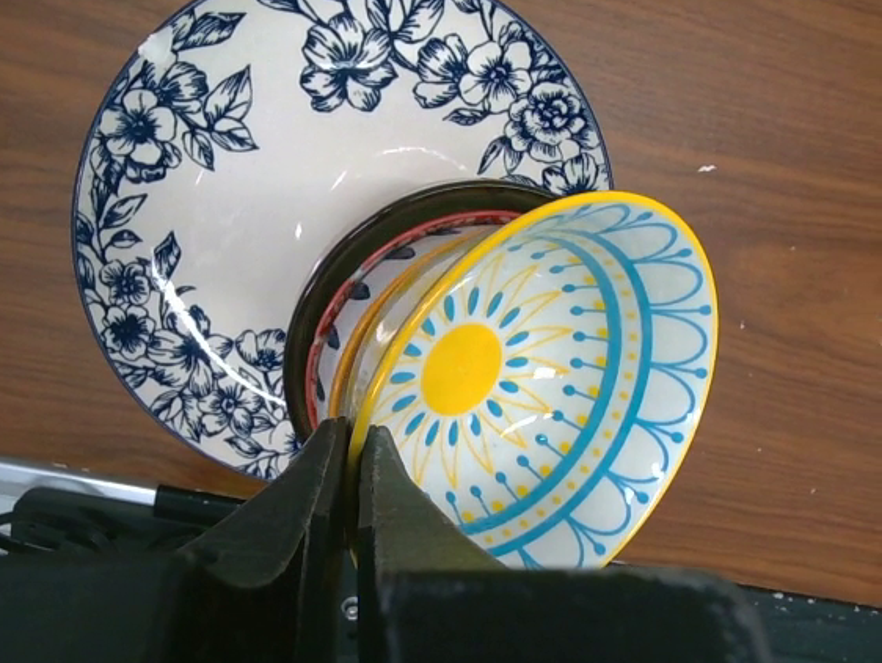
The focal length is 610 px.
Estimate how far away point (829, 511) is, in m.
0.369
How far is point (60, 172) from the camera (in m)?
0.279
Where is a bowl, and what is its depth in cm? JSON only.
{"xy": [539, 391], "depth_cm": 20.2}
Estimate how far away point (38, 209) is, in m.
0.283
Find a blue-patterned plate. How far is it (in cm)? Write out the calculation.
Pixel: (322, 88)
Edges: (104, 349), (502, 5)
Apparent size = √((502 - 104)² + (349 - 5)²) = 526 px
Real size ≈ 19.8 cm
Distance from the camera = focal length × real size / apparent size = 610 × 19.8 / 526 = 23.0 cm
